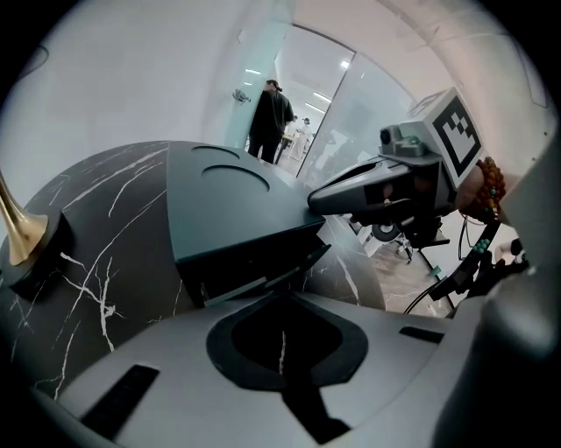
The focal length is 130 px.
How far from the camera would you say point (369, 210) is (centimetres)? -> 11.4 centimeters
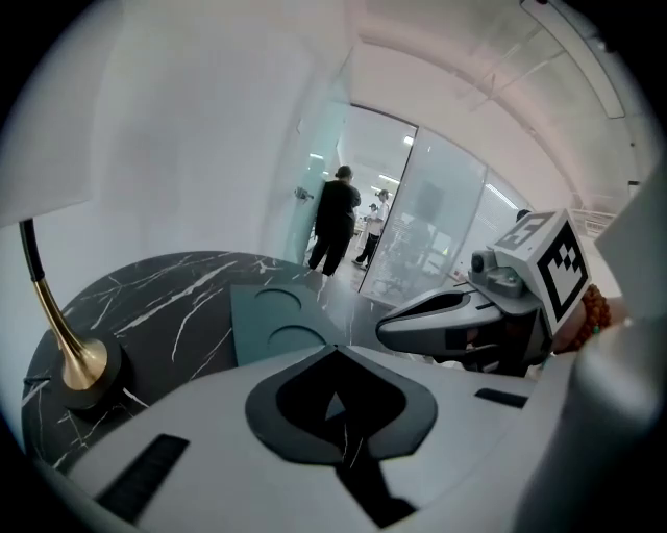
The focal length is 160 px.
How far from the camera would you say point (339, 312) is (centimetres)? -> 40.4 centimeters
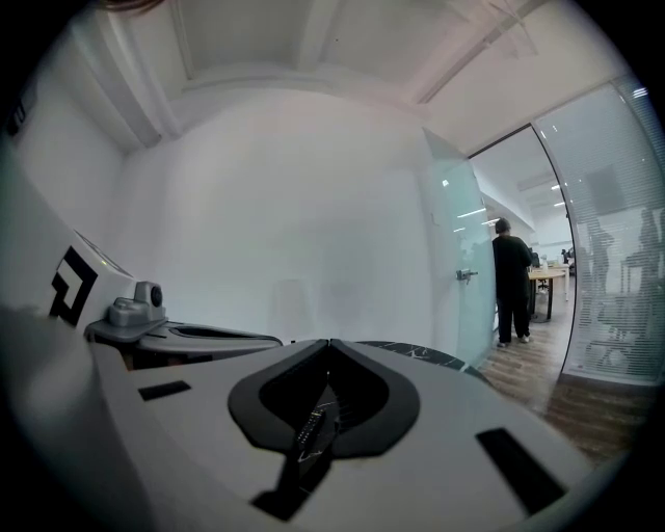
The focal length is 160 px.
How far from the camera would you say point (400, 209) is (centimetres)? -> 98.9 centimeters
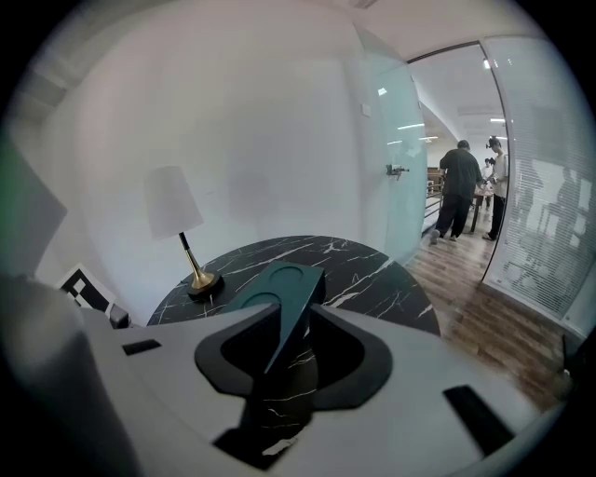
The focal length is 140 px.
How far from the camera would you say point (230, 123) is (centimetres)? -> 50.3 centimeters
